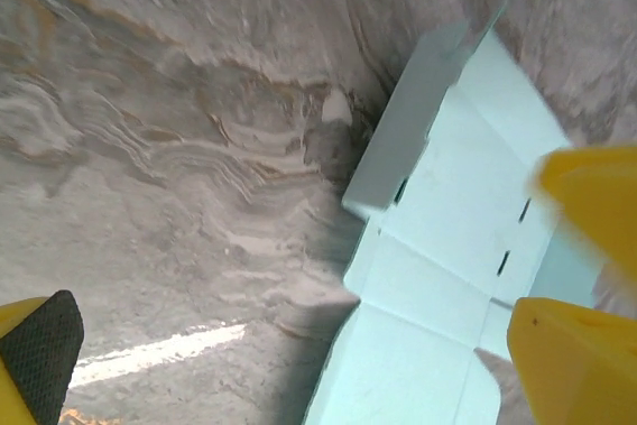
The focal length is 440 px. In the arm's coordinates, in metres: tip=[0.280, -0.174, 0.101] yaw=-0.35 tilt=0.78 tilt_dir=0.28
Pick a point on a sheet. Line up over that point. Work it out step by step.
Sheet: pixel (446, 224)
Spot straight below the gripper: (138, 247)
Offset right in the picture ≈ 0.202 m
Offset up in the picture ≈ -0.014 m (measured parallel to the ground, though from here the point appears above the landing spot)
Picture right, in the arm's axes = (cos(yaw), sin(yaw)) = (cos(-0.35), sin(-0.35)) = (0.939, -0.343)
Picture up, in the arm's axes = (-sin(yaw), cos(yaw)) = (0.343, 0.939)
Move = offset right × picture right + offset up × picture up = 0.202 × (0.939, -0.343) + (-0.014) × (0.343, 0.939) = (0.185, -0.082) m
Target = tip + move = (0.280, -0.174) + (0.185, -0.082) = (0.465, -0.256) m
Length of the move = √(0.185² + (-0.082)²) = 0.202 m
Lined up to begin with (within 0.02 m)? 0.202 ≥ 0.02, so no
